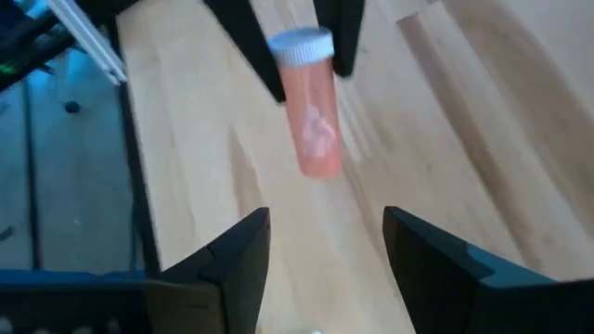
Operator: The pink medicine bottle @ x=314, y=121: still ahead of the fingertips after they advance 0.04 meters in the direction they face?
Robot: no
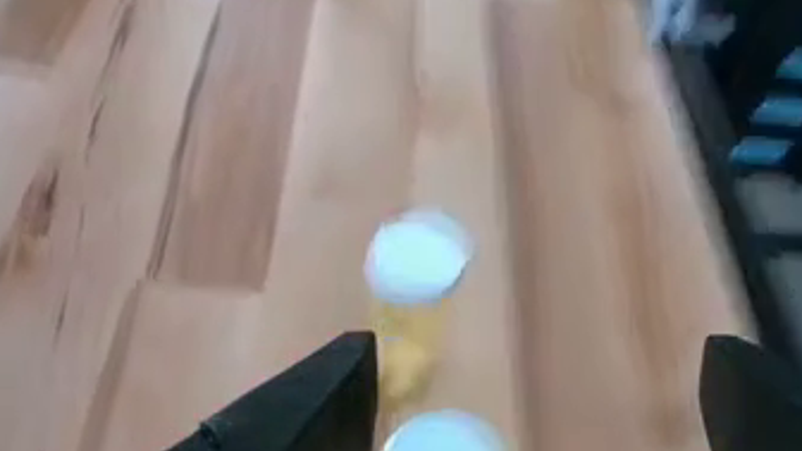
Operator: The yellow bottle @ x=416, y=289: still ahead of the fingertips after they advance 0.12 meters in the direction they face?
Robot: no
